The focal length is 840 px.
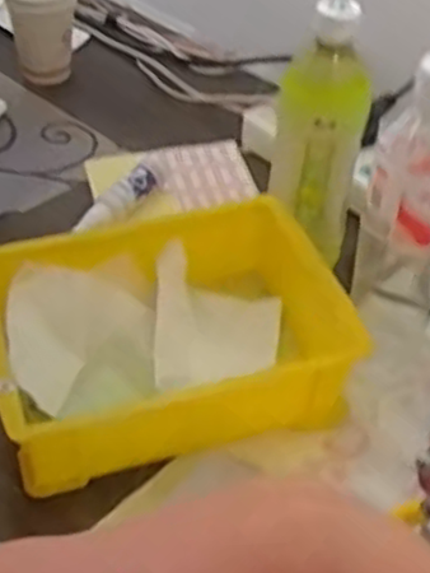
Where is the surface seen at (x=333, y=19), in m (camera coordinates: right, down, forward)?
(0.077, -0.174, 0.573)

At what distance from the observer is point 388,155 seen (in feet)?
1.697

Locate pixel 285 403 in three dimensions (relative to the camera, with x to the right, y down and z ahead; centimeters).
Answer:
(4.7, 7.8, 56.6)

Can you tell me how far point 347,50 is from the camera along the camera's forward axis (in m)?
0.591

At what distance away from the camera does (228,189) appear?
811 millimetres

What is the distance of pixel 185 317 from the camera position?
0.620m

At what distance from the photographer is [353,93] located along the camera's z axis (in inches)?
23.74

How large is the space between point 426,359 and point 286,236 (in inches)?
5.48

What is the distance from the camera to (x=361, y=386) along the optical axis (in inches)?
24.65

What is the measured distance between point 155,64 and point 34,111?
0.177 metres

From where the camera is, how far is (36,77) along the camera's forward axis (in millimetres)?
924

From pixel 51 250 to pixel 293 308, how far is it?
0.184m

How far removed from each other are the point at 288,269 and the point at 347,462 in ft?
0.499

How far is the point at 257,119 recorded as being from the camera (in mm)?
824

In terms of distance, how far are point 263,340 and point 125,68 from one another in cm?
46.3

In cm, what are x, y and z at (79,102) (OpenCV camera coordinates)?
(-15.6, -21.0, 97.7)

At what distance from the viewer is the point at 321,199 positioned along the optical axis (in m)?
0.652

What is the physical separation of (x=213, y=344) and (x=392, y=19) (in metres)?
0.366
